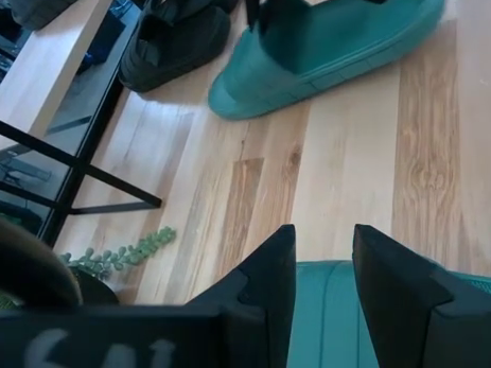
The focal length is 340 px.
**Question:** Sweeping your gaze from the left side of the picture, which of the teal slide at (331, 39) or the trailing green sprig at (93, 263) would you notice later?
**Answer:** The teal slide.

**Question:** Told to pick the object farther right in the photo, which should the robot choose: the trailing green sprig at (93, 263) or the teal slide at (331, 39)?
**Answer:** The teal slide.

